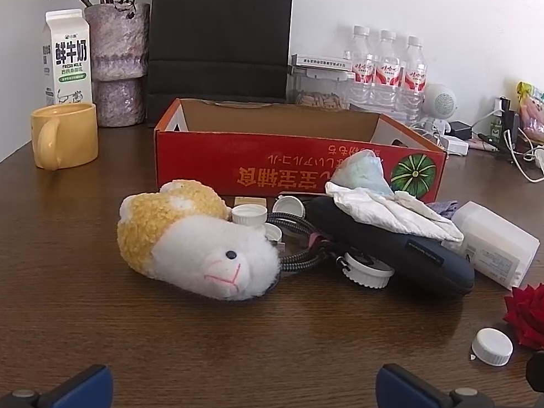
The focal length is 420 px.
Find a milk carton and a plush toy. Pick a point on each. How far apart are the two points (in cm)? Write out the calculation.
Milk carton: at (67, 31), depth ≈ 57.3 cm
Plush toy: at (178, 237), depth ≈ 26.0 cm
Gap in the image plane ≈ 45.6 cm
Depth gap = 57.3 - 26.0 = 31.3 cm
Straight-line distance = sqrt(gap in the image plane^2 + depth gap^2) = sqrt(45.6^2 + 31.3^2) = 55.3 cm
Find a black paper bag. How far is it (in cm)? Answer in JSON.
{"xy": [220, 16], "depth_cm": 63.6}
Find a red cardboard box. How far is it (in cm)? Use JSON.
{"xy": [242, 149], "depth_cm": 41.1}
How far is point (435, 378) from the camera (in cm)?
22.4
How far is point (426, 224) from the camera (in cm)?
29.5
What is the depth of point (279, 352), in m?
0.241
